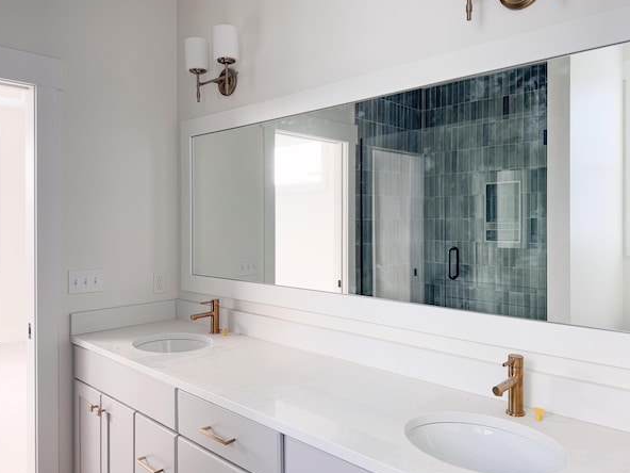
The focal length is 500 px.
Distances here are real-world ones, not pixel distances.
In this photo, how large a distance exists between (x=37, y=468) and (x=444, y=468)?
2.04 m

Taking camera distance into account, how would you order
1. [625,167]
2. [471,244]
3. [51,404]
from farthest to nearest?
[51,404], [471,244], [625,167]

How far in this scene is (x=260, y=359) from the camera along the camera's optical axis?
6.32ft

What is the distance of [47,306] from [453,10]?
2.07 meters

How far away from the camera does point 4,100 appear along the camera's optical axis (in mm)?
5276

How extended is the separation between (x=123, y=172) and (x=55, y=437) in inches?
50.3

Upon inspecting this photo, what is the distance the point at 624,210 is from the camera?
1.24m

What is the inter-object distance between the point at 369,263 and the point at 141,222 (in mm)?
1345

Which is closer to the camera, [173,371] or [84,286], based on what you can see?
[173,371]

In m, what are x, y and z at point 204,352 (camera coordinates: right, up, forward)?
(-0.44, -0.46, 2.04)

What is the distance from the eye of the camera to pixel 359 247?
189cm

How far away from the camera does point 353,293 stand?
189 cm

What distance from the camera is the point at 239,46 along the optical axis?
236cm

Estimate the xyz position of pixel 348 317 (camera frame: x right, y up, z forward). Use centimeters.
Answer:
(13, -30, 189)

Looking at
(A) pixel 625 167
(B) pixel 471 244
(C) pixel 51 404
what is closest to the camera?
(A) pixel 625 167

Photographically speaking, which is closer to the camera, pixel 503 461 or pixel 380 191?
pixel 503 461

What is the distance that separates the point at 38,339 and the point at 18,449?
3.85 ft

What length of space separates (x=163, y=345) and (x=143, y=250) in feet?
1.72

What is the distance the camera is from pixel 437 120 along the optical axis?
5.31 feet

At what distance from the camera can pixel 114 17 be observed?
2490mm

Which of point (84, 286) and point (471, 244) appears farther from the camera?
point (84, 286)

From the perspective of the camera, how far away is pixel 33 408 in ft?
7.59

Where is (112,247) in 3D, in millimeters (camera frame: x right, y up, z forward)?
(-998, -55, 2499)
